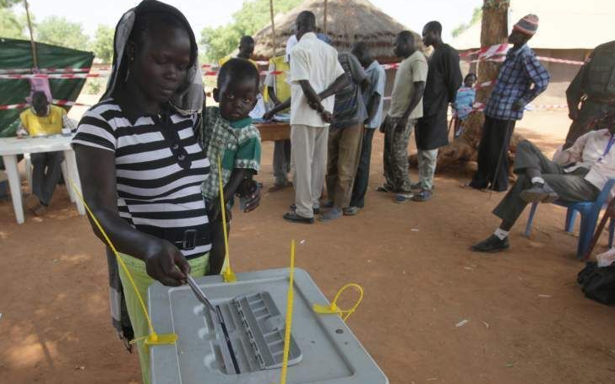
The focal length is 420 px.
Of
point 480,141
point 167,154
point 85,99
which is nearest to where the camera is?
point 167,154

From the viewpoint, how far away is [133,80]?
4.03 feet

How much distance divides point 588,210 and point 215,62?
31172mm

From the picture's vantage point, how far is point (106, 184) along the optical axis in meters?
1.13

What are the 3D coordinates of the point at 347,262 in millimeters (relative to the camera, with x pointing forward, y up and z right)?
(3719, -623, 353)

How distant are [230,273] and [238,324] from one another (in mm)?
199

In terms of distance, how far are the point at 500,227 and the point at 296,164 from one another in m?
2.03

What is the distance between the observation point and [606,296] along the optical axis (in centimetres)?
302

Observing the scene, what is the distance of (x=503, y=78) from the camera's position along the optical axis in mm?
4980

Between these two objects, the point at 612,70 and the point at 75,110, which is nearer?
the point at 612,70

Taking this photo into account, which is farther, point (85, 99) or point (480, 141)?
point (85, 99)

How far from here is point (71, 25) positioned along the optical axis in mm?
54310

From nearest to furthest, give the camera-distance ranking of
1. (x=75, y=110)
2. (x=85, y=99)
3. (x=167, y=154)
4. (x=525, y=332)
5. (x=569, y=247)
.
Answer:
(x=167, y=154), (x=525, y=332), (x=569, y=247), (x=75, y=110), (x=85, y=99)

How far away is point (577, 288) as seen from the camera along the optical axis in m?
3.27

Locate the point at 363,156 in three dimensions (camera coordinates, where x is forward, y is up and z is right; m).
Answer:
(4.97, 0.42, 0.66)

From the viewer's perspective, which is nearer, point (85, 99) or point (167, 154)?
point (167, 154)

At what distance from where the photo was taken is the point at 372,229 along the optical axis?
4.47 meters

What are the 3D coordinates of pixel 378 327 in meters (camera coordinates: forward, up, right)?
(2.79, -0.90, 0.46)

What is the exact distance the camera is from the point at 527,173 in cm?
373

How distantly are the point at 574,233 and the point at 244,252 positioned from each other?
3.38 m

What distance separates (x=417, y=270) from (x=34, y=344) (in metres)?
2.80

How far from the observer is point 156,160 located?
4.09ft

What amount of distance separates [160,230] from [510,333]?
2384 mm
